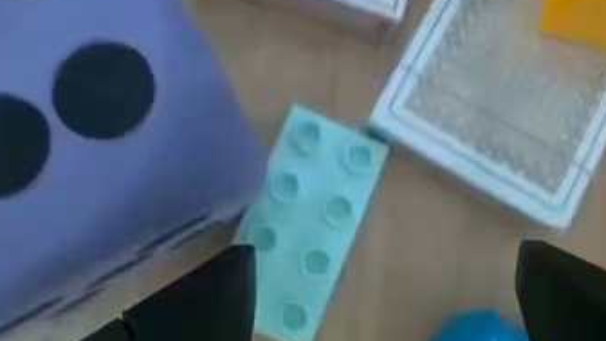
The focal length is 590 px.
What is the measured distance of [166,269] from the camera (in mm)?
171

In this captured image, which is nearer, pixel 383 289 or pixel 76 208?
pixel 76 208

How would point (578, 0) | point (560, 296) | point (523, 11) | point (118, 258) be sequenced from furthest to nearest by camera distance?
point (523, 11)
point (578, 0)
point (118, 258)
point (560, 296)

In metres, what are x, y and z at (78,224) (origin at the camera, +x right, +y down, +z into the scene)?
(-0.037, 0.009, 0.098)

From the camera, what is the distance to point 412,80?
0.17m

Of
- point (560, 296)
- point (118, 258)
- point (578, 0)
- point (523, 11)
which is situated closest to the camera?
point (560, 296)

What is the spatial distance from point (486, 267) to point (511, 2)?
0.08 meters

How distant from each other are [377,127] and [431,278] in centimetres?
5.0

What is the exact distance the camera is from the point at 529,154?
0.17m

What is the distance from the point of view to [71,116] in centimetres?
9.8

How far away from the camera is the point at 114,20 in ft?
0.33

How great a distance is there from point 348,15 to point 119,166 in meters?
0.10

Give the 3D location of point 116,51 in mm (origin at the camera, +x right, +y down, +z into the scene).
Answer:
(-31, -20, 100)

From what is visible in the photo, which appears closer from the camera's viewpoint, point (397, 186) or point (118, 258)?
point (118, 258)

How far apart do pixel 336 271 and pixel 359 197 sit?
2.2 centimetres

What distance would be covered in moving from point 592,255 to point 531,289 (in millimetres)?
98

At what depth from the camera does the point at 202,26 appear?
18.1 cm

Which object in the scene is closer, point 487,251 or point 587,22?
point 587,22

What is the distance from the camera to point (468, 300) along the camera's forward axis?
176mm

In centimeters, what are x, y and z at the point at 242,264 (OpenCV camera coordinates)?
(-1.0, 1.5, 9.7)

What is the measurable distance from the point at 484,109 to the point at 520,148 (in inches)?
0.61

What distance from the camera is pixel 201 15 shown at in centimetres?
18.2

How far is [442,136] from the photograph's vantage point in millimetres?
164
